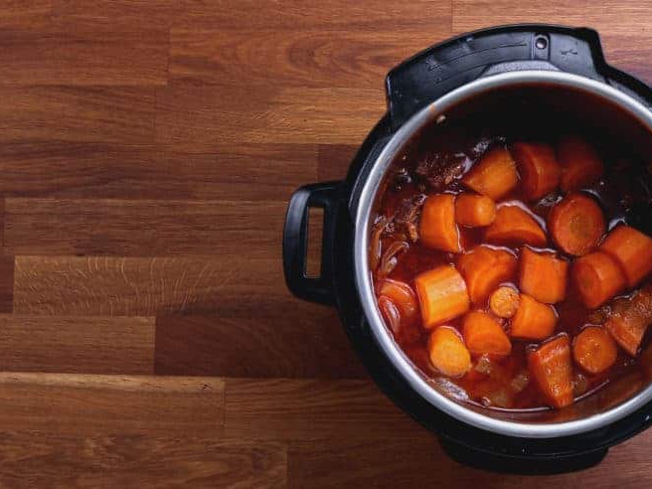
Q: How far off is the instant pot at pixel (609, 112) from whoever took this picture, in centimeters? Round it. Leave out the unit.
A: 78
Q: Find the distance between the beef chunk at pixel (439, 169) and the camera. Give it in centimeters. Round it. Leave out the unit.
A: 82
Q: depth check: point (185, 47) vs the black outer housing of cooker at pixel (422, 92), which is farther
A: point (185, 47)
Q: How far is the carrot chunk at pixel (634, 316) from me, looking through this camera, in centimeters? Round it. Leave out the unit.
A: 82
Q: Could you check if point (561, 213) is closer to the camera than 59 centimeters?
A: nope
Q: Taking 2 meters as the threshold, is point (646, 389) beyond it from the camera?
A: nope
